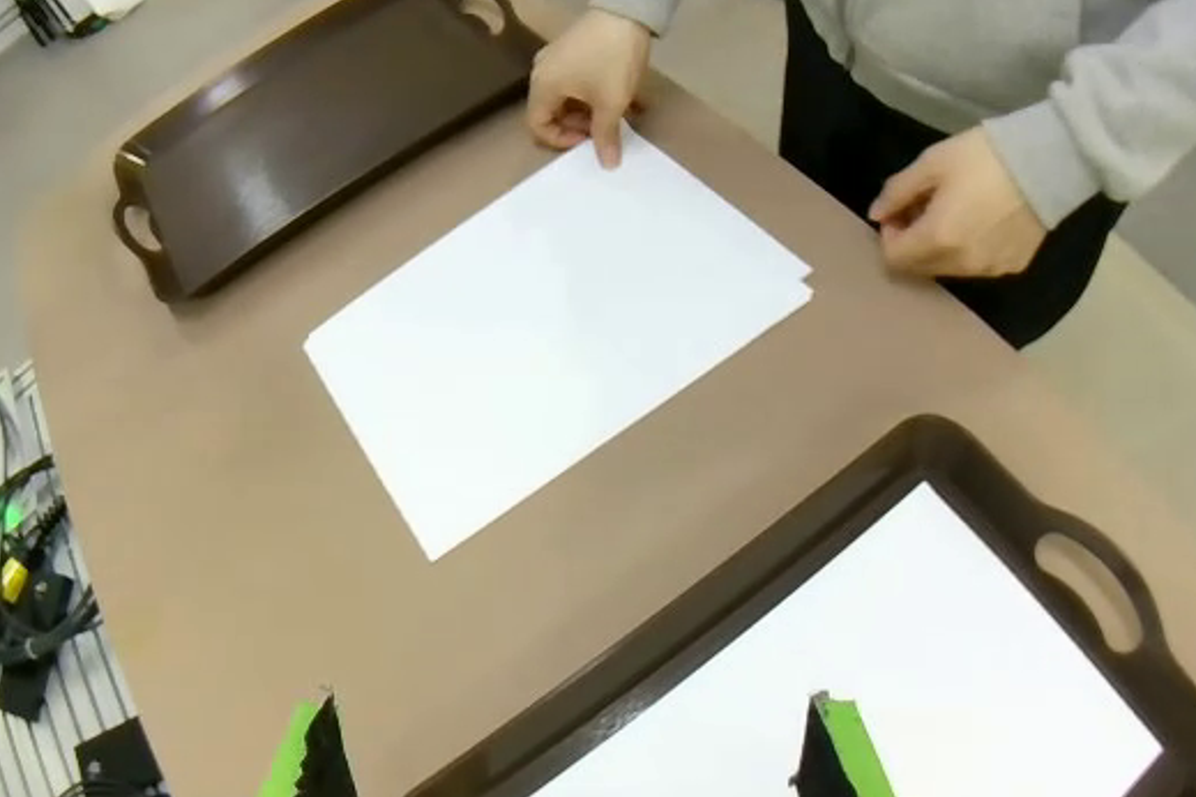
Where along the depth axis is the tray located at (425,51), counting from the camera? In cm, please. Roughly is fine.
71 centimetres
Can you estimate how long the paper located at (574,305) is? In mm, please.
304 millimetres
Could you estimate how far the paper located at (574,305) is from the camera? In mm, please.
552 millimetres
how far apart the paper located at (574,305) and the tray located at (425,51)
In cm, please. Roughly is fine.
35 centimetres
